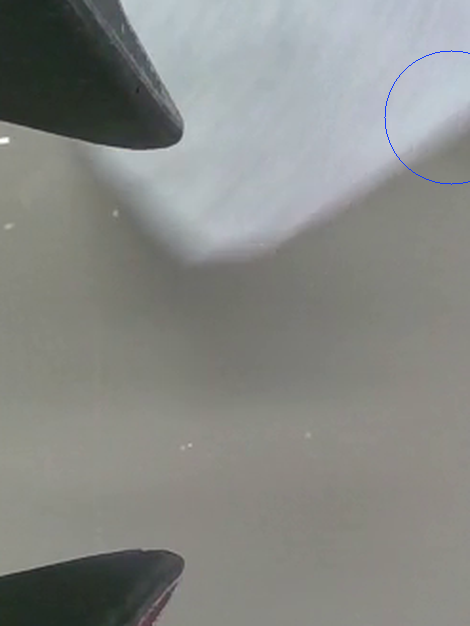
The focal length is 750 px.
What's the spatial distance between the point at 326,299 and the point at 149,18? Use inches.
Close to 11.9 inches.
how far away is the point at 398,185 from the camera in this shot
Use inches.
About 23.1 inches.
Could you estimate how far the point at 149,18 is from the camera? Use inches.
Its depth is about 11.1 inches.
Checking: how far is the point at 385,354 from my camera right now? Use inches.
Roughly 21.6 inches.
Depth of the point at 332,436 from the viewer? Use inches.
20.7 inches.
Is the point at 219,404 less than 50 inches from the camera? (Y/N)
Y.
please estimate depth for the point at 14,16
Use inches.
About 3.7 inches from the camera.
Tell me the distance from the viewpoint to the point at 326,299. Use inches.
21.7 inches.
